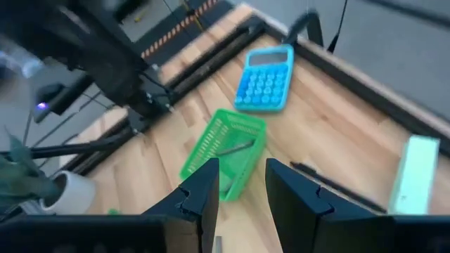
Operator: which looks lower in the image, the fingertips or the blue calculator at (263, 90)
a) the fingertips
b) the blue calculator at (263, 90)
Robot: a)
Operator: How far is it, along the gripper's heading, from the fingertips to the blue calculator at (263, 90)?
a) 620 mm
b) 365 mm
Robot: b)
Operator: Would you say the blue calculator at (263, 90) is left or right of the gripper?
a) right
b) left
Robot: a)
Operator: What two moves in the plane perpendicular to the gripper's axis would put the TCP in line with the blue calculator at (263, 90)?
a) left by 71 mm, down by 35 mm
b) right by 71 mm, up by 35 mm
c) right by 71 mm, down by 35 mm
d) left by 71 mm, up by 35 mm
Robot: c)
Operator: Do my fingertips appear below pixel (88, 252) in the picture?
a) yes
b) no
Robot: b)
